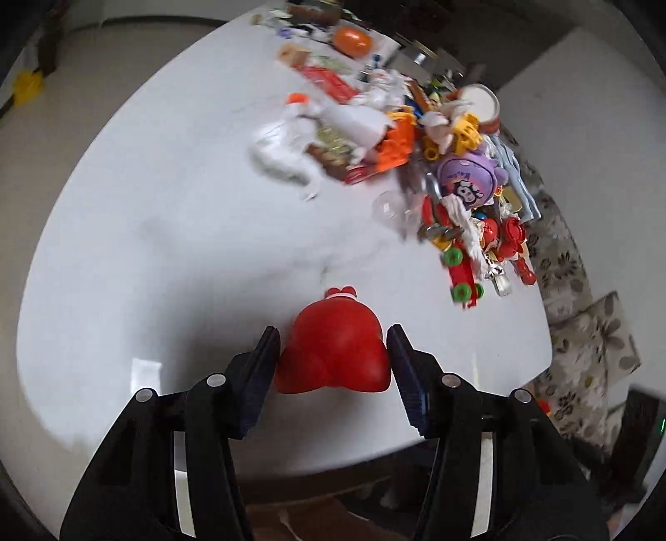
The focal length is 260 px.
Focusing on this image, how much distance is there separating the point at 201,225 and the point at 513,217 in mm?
358

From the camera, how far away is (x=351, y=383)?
9.5 cm

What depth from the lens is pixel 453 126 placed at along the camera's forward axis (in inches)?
8.03

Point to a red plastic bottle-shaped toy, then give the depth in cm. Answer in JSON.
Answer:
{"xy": [333, 354], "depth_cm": 9.7}

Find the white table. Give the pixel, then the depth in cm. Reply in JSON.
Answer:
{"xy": [187, 250], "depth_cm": 13.9}

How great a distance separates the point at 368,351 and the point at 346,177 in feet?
0.590

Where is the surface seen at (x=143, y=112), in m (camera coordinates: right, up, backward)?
(-0.179, 0.147, -0.152)

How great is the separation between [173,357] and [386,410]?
144 millimetres

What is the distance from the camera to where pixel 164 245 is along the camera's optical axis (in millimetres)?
131

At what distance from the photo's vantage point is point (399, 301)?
209 millimetres

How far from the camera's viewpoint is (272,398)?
130 millimetres

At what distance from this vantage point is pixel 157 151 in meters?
0.149

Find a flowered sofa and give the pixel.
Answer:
(583,333)

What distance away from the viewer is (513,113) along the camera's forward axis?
152.9cm

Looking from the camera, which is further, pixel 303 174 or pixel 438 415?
pixel 303 174

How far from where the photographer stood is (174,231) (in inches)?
5.43

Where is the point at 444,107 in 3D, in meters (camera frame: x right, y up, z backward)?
(0.114, 0.170, -0.211)

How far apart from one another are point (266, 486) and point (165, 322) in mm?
110

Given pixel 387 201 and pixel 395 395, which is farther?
pixel 387 201

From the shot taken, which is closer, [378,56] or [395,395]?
[395,395]
